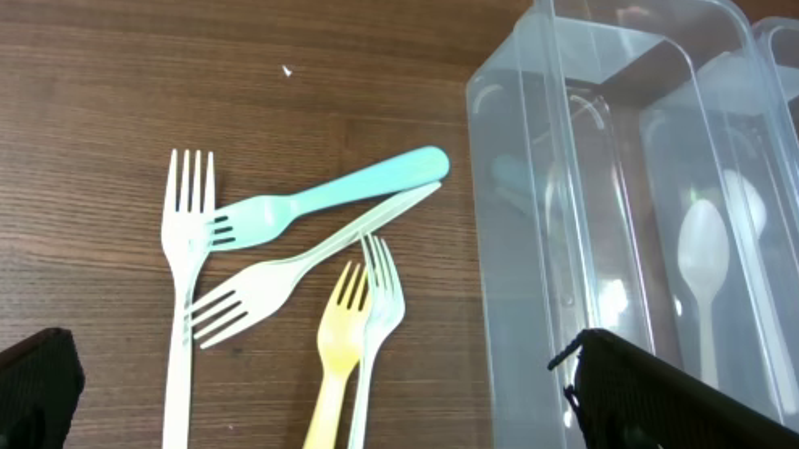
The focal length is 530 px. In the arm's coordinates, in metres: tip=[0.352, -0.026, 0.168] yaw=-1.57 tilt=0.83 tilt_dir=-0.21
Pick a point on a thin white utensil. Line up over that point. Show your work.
Thin white utensil: at (244, 299)
Where the gripper would land: (240, 356)
Offset right in the picture ~ 0.000 m
Offset up in the picture ~ 0.027 m
Picture right, in the arm's axes = (cos(yaw), sin(yaw)) = (cos(-1.57), sin(-1.57)) = (0.001, -1.000)
Picture up, in the arm's axes = (-sin(yaw), cos(yaw)) = (1.000, 0.001)
Move = offset right * picture right + offset up * picture up = 0.000 * (0.001, -1.000) + 0.027 * (1.000, 0.001) = (0.027, 0.000) m
Target = tip + move = (0.352, -0.026) + (0.027, 0.000) = (0.379, -0.026) m
Length of the move = sqrt(0.027**2 + 0.000**2) = 0.027 m
Lined up to begin with (within 0.02 m)? 0.027 >= 0.02, so no
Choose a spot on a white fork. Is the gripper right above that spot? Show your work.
White fork: at (184, 230)
Where the gripper would land: (240, 356)
Offset right in the picture ~ -0.033 m
Offset up in the picture ~ 0.061 m
Picture right, in the arm's axes = (cos(yaw), sin(yaw)) = (cos(-1.57), sin(-1.57)) = (0.001, -1.000)
Picture up, in the arm's axes = (-sin(yaw), cos(yaw)) = (1.000, 0.001)
Move = offset right * picture right + offset up * picture up = -0.033 * (0.001, -1.000) + 0.061 * (1.000, 0.001) = (0.061, 0.033) m
Target = tip + move = (0.352, -0.026) + (0.061, 0.033) = (0.413, 0.007) m
Length of the move = sqrt(0.061**2 + 0.033**2) = 0.069 m
Lined up (within 0.02 m)? 0.069 >= 0.02, so no
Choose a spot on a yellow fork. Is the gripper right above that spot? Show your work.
Yellow fork: at (341, 328)
Where the gripper would land: (240, 356)
Offset right in the picture ~ 0.052 m
Offset up in the picture ~ 0.014 m
Picture right, in the arm's axes = (cos(yaw), sin(yaw)) = (cos(-1.57), sin(-1.57)) = (0.001, -1.000)
Picture up, in the arm's axes = (-sin(yaw), cos(yaw)) = (1.000, 0.001)
Move = offset right * picture right + offset up * picture up = 0.052 * (0.001, -1.000) + 0.014 * (1.000, 0.001) = (0.014, -0.052) m
Target = tip + move = (0.352, -0.026) + (0.014, -0.052) = (0.366, -0.078) m
Length of the move = sqrt(0.014**2 + (-0.052)**2) = 0.054 m
Lined up (within 0.02 m)? 0.054 >= 0.02, so no
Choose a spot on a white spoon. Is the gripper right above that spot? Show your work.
White spoon: at (704, 254)
Where the gripper would land: (240, 356)
Offset right in the picture ~ 0.272 m
Offset up in the picture ~ 0.061 m
Picture right, in the arm's axes = (cos(yaw), sin(yaw)) = (cos(-1.57), sin(-1.57)) = (0.001, -1.000)
Picture up, in the arm's axes = (-sin(yaw), cos(yaw)) = (1.000, 0.001)
Move = offset right * picture right + offset up * picture up = 0.272 * (0.001, -1.000) + 0.061 * (1.000, 0.001) = (0.061, -0.272) m
Target = tip + move = (0.352, -0.026) + (0.061, -0.272) = (0.413, -0.298) m
Length of the move = sqrt(0.061**2 + (-0.272)**2) = 0.279 m
Lined up (within 0.02 m)? 0.279 >= 0.02, so no
